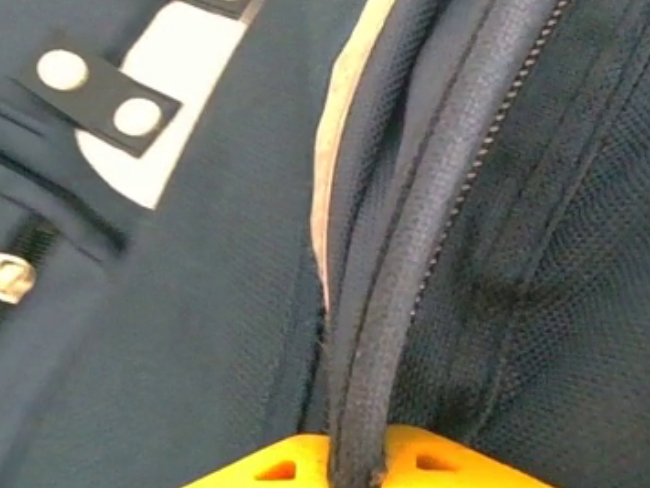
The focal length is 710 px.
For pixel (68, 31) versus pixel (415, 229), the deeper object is pixel (68, 31).
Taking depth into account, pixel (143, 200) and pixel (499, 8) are 188 mm apart.
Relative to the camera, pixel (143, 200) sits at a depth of 244 mm.
